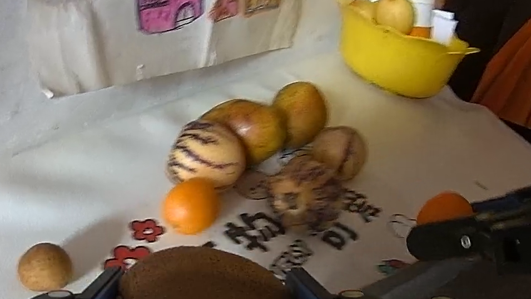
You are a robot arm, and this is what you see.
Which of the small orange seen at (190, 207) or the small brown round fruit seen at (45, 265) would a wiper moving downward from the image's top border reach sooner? The small orange.
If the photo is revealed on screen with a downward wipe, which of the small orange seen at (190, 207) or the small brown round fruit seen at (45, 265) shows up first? The small orange.
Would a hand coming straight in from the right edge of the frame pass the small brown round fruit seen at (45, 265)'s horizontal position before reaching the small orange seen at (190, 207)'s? No.
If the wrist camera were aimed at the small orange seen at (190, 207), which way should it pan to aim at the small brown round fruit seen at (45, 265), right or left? Left.
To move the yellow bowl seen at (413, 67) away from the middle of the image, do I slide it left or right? Right.
